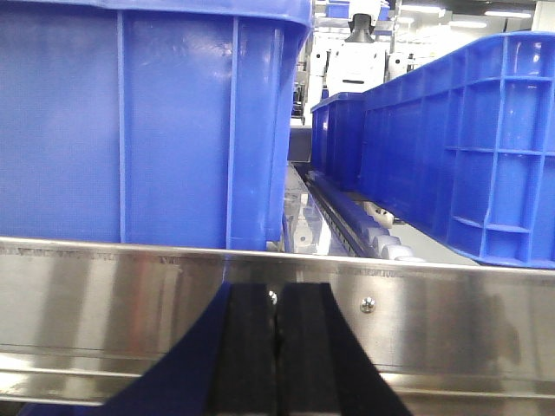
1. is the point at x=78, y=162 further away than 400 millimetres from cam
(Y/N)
N
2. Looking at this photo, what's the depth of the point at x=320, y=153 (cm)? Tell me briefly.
The estimated depth of the point at x=320, y=153 from the camera is 97.9 centimetres.
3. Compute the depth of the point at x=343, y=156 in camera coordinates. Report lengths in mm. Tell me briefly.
In this image, the depth of the point at x=343, y=156 is roughly 747 millimetres.
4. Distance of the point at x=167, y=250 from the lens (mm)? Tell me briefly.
The estimated depth of the point at x=167, y=250 from the camera is 266 millimetres.
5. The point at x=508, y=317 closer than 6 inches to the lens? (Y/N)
N
